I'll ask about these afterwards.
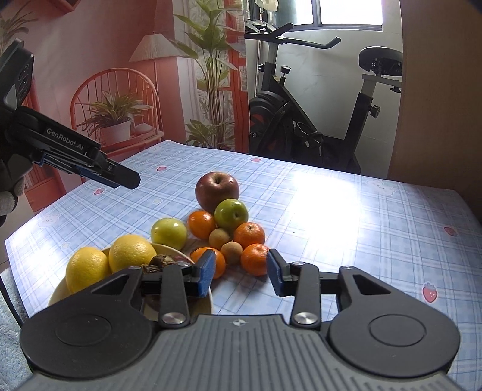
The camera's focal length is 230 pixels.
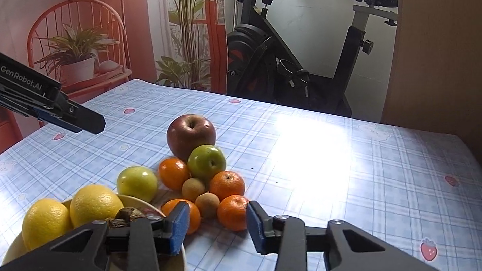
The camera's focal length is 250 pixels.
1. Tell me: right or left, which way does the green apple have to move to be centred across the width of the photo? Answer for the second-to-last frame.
right
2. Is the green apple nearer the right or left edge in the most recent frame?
left
